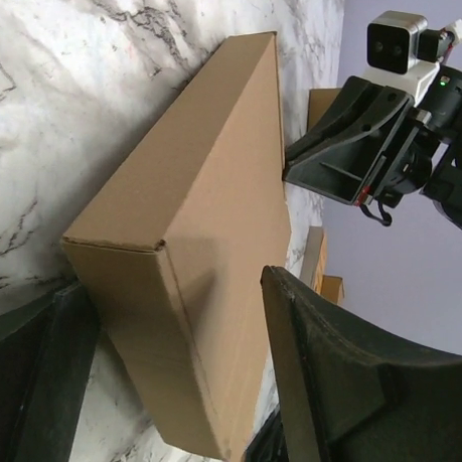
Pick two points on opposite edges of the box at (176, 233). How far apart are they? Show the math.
True size ≈ 17.3 cm
Edge pixels: (145, 406), (209, 60)
Size in the image = √((209 - 145)² + (406 - 60)²) = 352 px
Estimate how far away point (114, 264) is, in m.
0.109
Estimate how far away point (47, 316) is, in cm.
9.7
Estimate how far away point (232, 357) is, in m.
0.177
